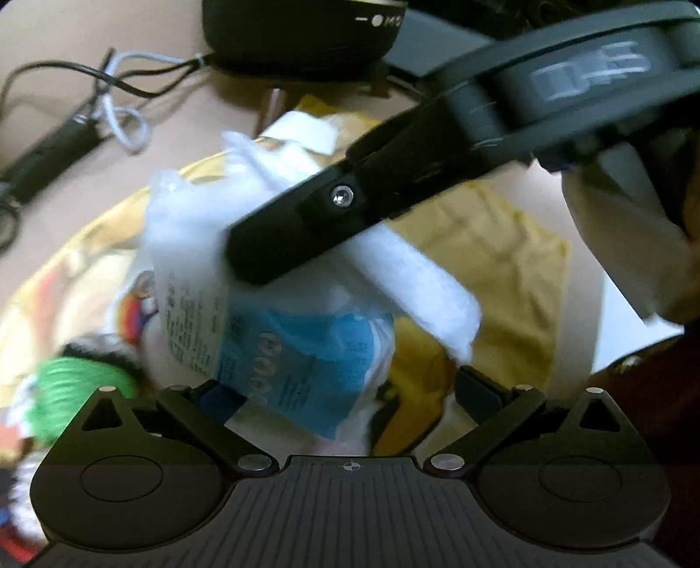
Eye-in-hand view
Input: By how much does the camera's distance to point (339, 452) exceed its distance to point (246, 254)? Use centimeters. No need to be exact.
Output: Roughly 7 cm.
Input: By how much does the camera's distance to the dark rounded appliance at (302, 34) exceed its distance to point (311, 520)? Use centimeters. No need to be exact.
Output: Roughly 16 cm.
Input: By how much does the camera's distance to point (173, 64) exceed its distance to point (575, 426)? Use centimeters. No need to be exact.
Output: Roughly 20 cm.
